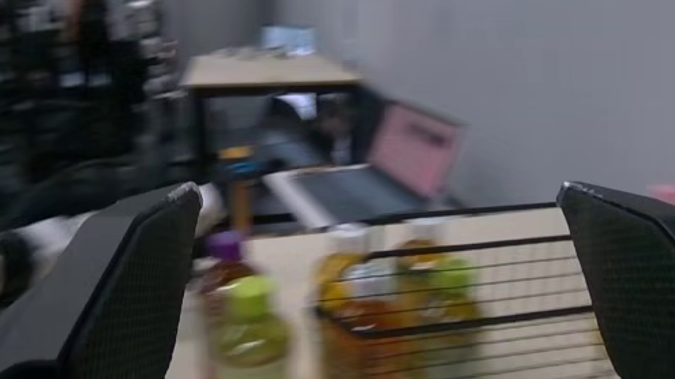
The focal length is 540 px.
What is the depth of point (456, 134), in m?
1.191
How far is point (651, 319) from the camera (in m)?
0.076
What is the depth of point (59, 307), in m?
0.061
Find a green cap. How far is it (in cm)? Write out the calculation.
Location: (251, 291)
Edges: (228, 296), (270, 296)
Size in pixels = 270 − 228 = 42 px
Real size ≈ 3.0 cm
Depth = focal length × real size / size in pixels = 540 × 3.0 / 42 = 38.6 cm
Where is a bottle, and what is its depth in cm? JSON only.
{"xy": [251, 352], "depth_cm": 38.2}
